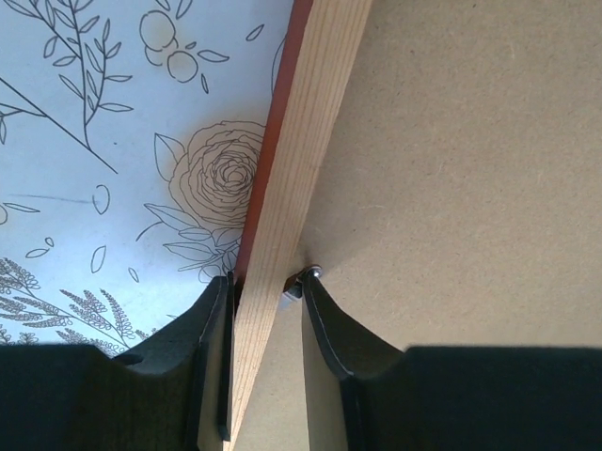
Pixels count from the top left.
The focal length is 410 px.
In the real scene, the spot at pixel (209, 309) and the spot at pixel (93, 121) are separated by 6.3 cm, point to point.
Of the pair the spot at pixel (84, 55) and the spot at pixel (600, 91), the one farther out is the spot at pixel (600, 91).
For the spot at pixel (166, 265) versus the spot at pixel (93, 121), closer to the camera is the spot at pixel (93, 121).
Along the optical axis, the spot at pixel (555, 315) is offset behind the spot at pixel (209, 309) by 10.0 cm.
